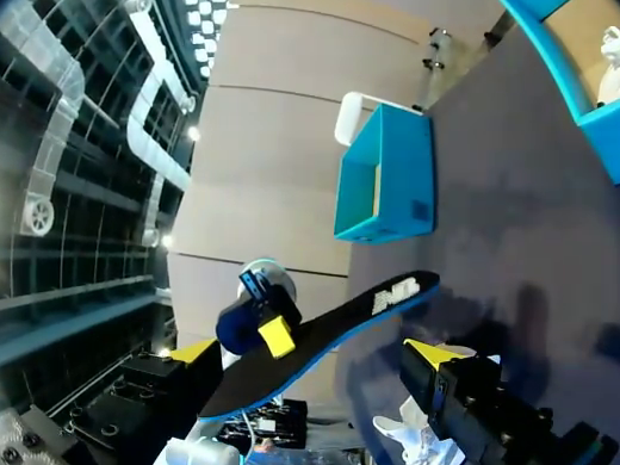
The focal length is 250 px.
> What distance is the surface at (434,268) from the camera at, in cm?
It's 48.1 centimeters away.
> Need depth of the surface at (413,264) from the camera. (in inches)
It's about 22.5 inches away.
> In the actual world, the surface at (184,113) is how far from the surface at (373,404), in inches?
I'd say 254.6 inches.
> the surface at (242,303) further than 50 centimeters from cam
No.
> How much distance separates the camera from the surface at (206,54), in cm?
Approximately 378.3 centimeters.
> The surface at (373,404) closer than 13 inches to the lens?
No.
